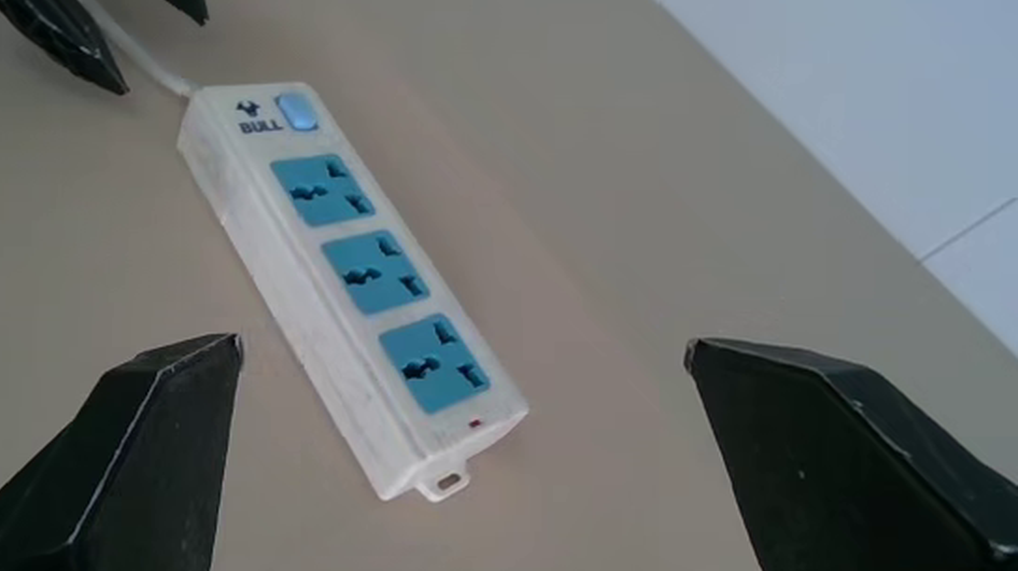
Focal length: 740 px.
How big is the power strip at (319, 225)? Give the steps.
Physical size ≈ 19.4 cm
Edge pixels: (236, 85), (468, 475)
Apparent size = √((468 - 236)² + (475 - 85)²) = 454 px
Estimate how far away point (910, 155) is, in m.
0.57
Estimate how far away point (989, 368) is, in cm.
56.4
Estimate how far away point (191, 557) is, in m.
0.08
